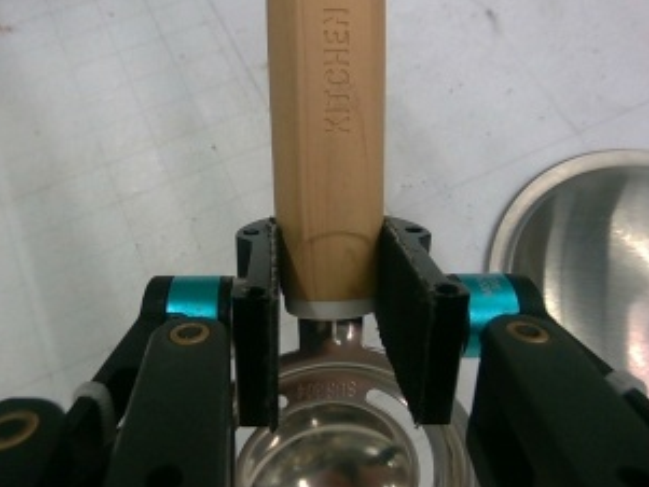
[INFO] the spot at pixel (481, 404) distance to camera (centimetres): 7.2
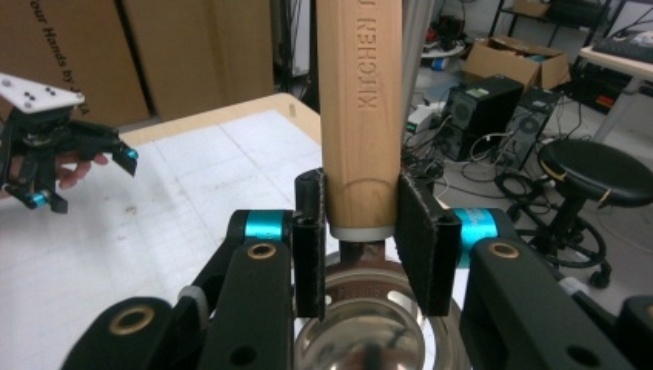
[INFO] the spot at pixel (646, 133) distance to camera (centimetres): 204.4
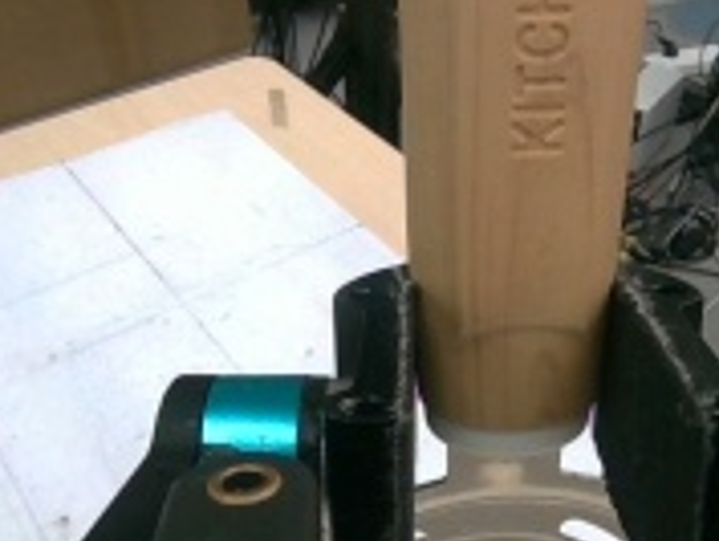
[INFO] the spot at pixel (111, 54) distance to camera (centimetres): 204.9
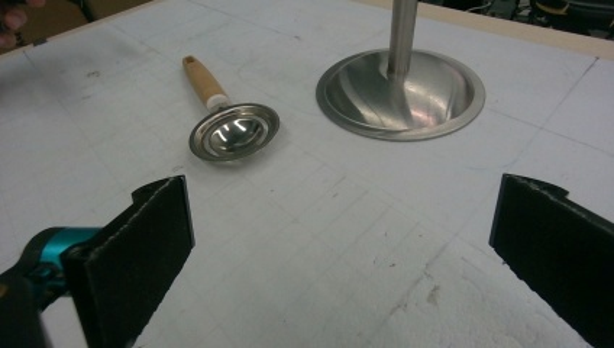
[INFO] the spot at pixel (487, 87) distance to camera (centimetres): 27.2
